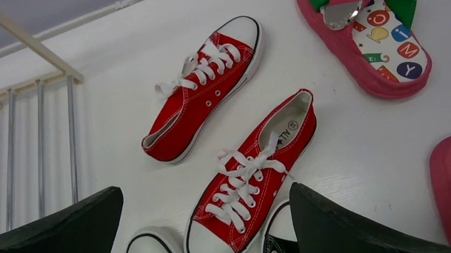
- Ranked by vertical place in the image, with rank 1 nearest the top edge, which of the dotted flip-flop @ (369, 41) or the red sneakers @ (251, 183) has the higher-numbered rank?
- the red sneakers
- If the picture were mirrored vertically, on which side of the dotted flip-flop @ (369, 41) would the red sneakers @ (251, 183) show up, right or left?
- left
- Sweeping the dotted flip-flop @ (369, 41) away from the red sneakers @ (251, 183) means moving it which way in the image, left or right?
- right
